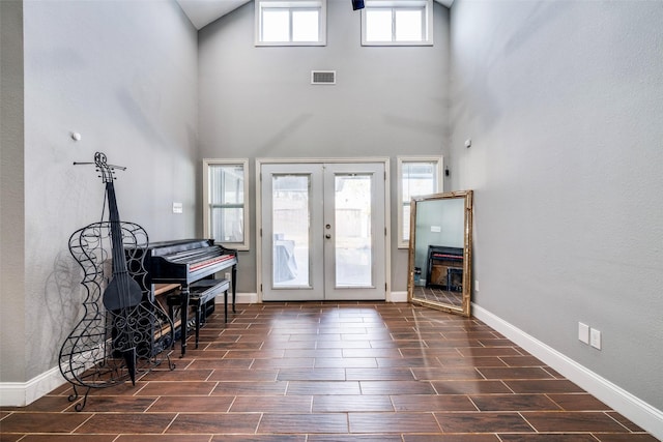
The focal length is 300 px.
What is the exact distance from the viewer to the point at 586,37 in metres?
2.04

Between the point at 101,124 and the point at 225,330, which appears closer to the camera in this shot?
the point at 101,124

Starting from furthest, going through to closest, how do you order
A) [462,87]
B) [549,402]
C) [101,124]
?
[462,87] → [101,124] → [549,402]

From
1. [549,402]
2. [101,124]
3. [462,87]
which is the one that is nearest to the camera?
[549,402]

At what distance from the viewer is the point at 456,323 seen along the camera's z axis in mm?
3365

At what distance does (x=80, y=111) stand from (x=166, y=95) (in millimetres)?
1343

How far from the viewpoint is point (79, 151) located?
229 centimetres

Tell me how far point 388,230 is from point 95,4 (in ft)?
12.5

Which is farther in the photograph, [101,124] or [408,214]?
[408,214]

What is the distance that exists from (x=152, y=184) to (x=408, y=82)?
3.59 m

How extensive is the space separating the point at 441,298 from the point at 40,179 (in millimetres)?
4051

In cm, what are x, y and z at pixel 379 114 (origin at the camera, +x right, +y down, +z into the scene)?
(69, -153, 430)

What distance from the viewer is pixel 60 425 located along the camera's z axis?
67.7 inches

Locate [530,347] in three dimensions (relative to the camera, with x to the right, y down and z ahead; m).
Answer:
(1.73, 1.10, 2.61)

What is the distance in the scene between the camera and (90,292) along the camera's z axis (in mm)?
2359

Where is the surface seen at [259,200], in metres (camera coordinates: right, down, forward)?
(-1.02, -0.29, 4.27)

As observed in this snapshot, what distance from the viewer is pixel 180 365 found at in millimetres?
2432

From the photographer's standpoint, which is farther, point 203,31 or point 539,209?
point 203,31

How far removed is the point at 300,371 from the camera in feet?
7.62

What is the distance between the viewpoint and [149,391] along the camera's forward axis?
6.75 feet

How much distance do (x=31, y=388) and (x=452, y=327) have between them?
3482 millimetres

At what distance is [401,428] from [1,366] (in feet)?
8.19

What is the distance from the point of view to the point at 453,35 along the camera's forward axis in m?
4.20
